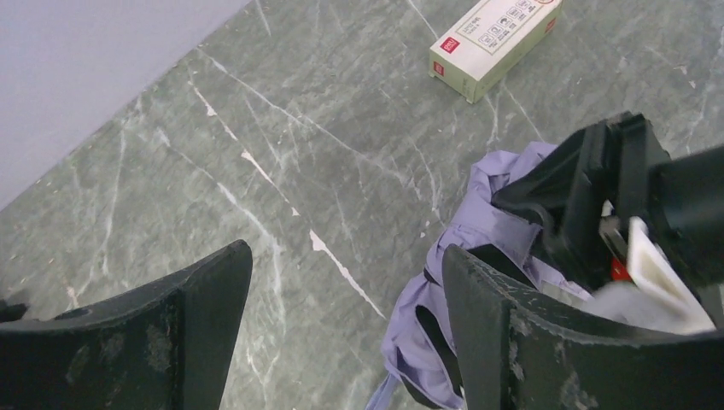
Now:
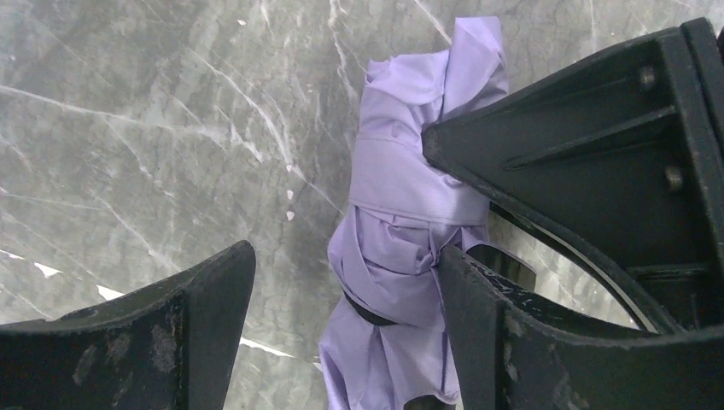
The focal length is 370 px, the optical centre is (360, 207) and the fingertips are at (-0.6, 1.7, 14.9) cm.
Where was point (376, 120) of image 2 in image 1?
[473, 183]
